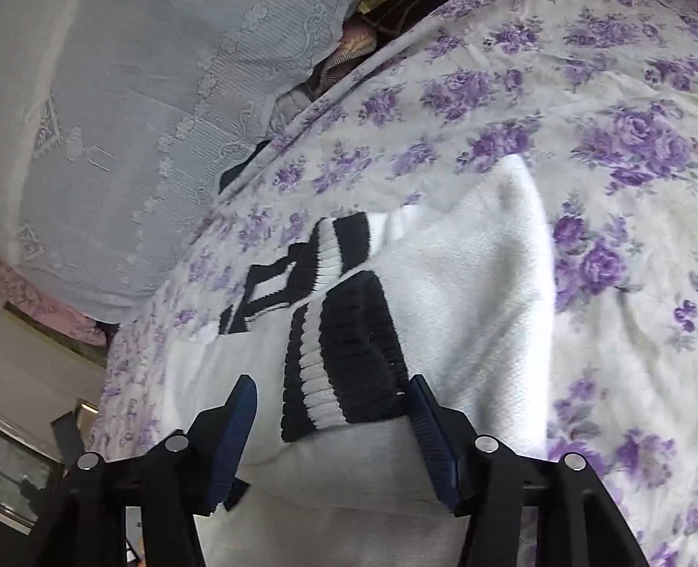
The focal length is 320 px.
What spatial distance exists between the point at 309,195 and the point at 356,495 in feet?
0.983

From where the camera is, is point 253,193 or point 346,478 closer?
point 346,478

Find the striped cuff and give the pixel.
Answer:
(339, 357)

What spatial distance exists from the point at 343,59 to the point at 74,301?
1.210 m

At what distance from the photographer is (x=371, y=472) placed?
4.23 inches

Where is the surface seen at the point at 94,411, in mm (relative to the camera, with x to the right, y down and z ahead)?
(-1371, 680, 1217)

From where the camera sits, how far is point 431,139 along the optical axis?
0.749 feet

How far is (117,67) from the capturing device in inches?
15.87

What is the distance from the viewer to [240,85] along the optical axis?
47.1cm

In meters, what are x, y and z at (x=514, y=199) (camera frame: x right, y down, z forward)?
(0.074, -0.038, 0.126)

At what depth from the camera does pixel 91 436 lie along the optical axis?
76.2cm

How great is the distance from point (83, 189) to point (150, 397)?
60.2 centimetres

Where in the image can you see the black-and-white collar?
[287,279]

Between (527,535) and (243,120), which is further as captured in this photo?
(243,120)

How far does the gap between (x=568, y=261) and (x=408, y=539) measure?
4.77 inches

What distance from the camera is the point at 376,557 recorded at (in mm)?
87

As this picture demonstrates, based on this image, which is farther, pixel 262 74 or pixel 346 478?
pixel 262 74

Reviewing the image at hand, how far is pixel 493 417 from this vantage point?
8.7cm

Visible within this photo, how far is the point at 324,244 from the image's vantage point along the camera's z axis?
0.224 m
